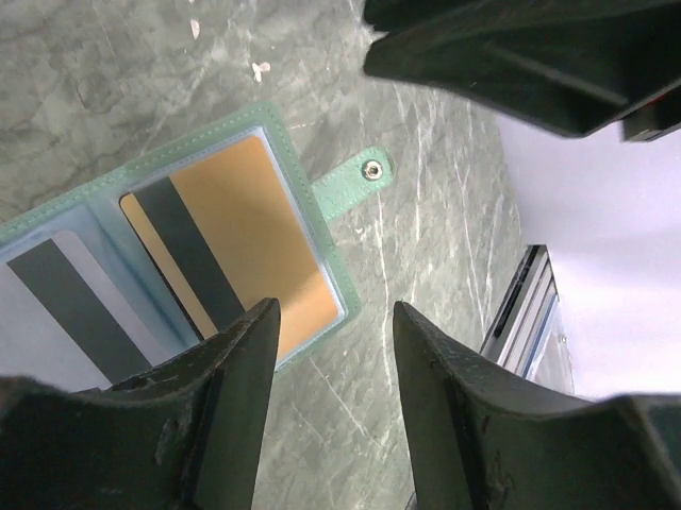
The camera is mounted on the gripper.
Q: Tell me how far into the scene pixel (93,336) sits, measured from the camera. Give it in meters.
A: approx. 0.135 m
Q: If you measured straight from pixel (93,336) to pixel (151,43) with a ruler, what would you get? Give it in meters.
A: approx. 0.109 m
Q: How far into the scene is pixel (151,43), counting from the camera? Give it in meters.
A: approx. 0.155 m
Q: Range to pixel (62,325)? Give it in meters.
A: approx. 0.128 m
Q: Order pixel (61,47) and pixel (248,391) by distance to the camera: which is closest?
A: pixel (248,391)
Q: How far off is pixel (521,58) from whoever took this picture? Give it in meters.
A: approx. 0.121 m
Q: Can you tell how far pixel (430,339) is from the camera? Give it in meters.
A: approx. 0.113 m
